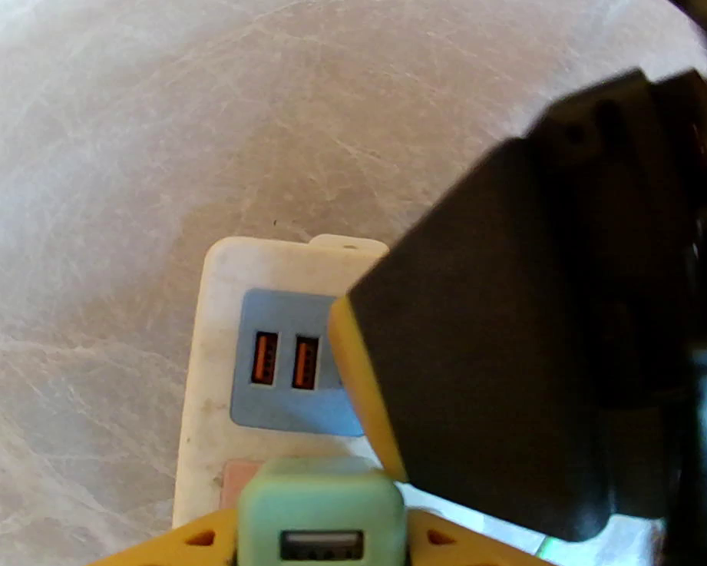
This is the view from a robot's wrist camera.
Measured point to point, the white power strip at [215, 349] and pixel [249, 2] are six inches apart.
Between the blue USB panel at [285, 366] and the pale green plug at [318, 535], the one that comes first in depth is the pale green plug.
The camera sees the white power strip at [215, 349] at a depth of five inches.
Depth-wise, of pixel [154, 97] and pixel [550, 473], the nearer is pixel [550, 473].
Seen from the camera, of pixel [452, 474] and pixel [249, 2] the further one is pixel [249, 2].
